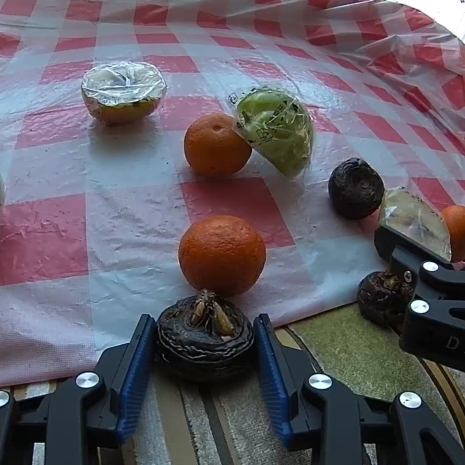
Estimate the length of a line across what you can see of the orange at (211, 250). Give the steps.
Real size ≈ 3.7 cm
Opposite edges: (180, 242), (263, 265)
Size in pixels = √((263 − 180)² + (265 − 242)²) = 86 px
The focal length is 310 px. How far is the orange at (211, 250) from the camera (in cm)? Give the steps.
Depth = focal length × real size / size in pixels = 310 × 3.7 / 86 = 13.3 cm
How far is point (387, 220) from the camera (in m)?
0.160
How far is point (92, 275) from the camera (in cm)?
14.1
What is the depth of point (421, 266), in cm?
10.3
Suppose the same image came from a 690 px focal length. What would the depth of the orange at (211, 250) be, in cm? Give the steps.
Depth = focal length × real size / size in pixels = 690 × 3.7 / 86 = 29.7 cm
